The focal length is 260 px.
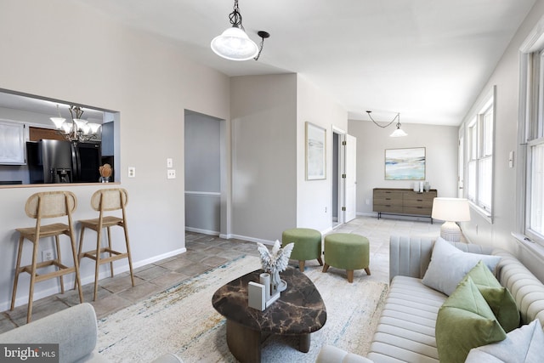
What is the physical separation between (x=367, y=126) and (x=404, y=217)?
2735 mm

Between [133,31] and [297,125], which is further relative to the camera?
[297,125]

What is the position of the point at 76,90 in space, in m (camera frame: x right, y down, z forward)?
(-2.03, -0.95, 2.67)

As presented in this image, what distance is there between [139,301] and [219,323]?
0.90 meters

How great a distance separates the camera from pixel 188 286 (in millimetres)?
2785

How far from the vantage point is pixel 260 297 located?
5.51 feet

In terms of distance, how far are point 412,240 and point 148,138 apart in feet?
10.7

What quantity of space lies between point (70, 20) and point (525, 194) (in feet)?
14.2

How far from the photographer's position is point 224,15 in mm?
2654

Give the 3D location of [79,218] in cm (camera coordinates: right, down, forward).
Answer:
(-207, 40, 276)

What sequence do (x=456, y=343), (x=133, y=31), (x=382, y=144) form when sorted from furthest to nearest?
(x=382, y=144)
(x=133, y=31)
(x=456, y=343)

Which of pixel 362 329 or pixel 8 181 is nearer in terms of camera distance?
pixel 362 329

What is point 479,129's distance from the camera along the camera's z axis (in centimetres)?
402

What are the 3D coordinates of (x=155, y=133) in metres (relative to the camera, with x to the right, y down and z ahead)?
(-1.57, -0.65, 3.47)

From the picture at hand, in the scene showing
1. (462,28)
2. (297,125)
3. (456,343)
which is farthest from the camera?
(297,125)

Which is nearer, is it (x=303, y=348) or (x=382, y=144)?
(x=303, y=348)

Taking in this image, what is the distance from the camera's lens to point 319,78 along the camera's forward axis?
421 centimetres

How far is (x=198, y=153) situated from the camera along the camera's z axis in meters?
5.12

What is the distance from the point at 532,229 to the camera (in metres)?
1.82

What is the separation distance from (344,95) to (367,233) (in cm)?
281

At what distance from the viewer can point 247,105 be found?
4.51 m

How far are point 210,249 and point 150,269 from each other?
99 centimetres

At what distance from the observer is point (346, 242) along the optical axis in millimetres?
2953
